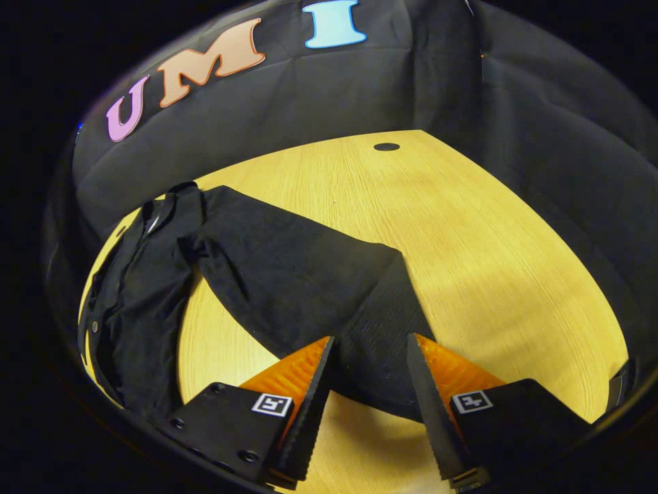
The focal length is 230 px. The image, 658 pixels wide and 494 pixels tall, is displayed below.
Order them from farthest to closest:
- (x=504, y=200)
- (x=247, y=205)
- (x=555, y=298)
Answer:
1. (x=247, y=205)
2. (x=504, y=200)
3. (x=555, y=298)

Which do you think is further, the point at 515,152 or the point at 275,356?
the point at 515,152

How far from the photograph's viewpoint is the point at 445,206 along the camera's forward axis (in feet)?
0.819

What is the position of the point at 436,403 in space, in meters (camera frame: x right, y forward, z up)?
(0.038, 0.059, -0.068)

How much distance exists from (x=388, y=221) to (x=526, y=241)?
0.165m

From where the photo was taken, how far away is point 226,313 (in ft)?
0.661

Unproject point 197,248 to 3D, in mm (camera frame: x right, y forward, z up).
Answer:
(-178, 269, 3)

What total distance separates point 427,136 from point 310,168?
0.330 m

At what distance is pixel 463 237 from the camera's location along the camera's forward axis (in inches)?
8.10

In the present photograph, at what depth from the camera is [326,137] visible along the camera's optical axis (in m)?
0.582

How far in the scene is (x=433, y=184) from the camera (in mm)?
291

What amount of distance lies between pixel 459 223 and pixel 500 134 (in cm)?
65.9

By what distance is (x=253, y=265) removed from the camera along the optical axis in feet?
0.768

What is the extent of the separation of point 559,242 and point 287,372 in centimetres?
31.8

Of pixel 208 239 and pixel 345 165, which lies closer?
pixel 208 239

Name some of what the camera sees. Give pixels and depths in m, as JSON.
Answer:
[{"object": "wooden table", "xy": [495, 233], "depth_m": 0.201}, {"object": "garment", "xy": [275, 281], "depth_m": 0.211}]

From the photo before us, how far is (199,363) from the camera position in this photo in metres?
0.164

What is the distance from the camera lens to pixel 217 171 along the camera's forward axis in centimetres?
54.3
